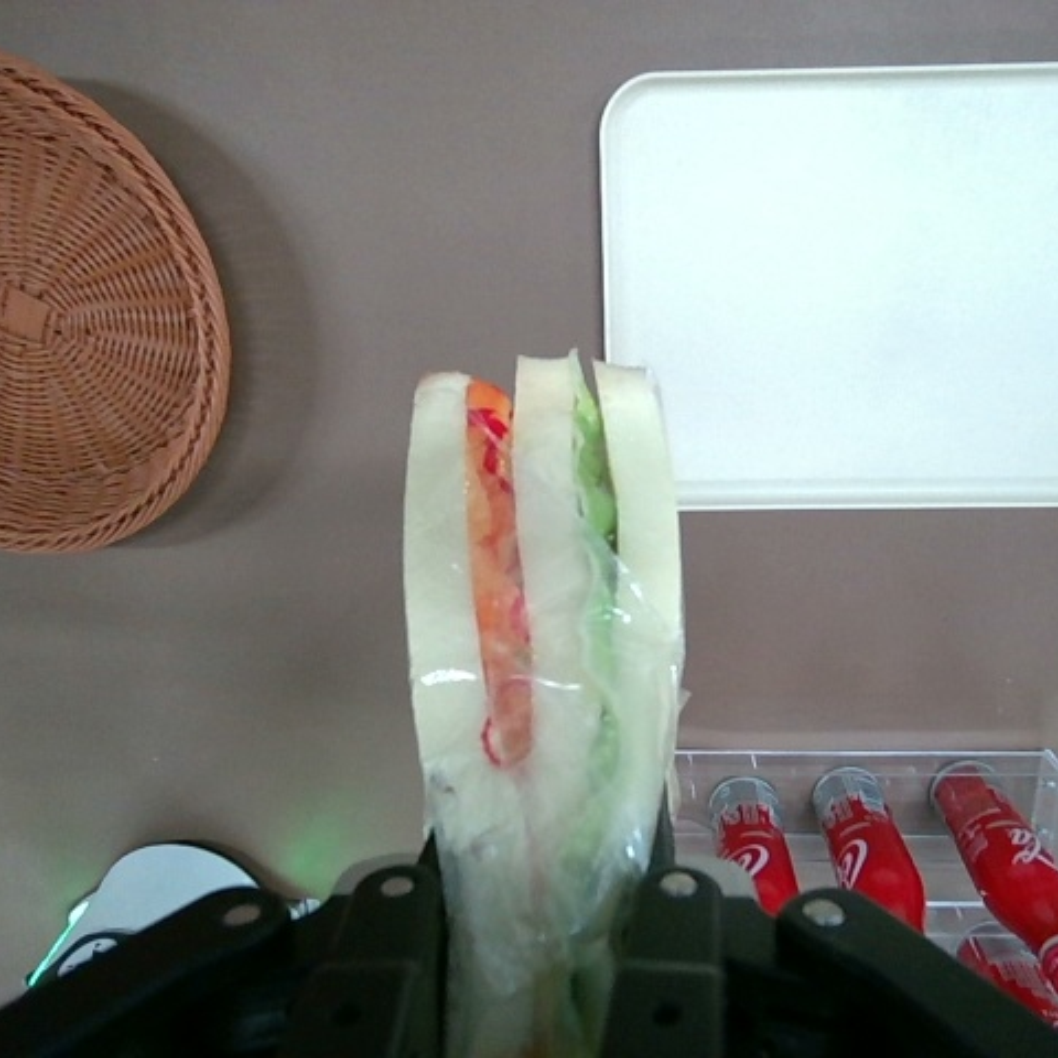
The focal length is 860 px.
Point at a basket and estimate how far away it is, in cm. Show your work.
Pixel: (71, 307)
Edges: (72, 89), (72, 549)
Apparent size = 549 - 89 = 460 px
Actual size ≈ 27.2 cm
Depth = focal length * actual size / apparent size = 860 * 27.2 / 460 = 50.9 cm
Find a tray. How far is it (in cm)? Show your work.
Pixel: (913, 285)
Edges: (924, 69), (934, 506)
Apparent size = sqrt((934 - 924)^2 + (506 - 69)^2) = 437 px
Actual size ≈ 26.7 cm
Depth = focal length * actual size / apparent size = 860 * 26.7 / 437 = 52.5 cm
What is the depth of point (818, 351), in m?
0.548
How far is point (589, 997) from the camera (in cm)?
12.7
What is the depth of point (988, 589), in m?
0.598
